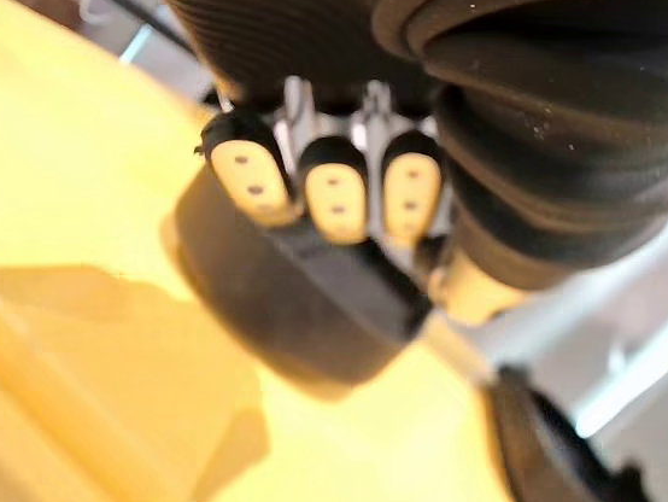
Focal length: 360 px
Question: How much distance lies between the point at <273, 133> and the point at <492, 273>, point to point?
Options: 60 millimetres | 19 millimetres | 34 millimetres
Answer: 60 millimetres

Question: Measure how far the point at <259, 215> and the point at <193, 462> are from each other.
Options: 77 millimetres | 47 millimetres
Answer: 77 millimetres

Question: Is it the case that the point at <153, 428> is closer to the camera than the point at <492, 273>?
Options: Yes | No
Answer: No

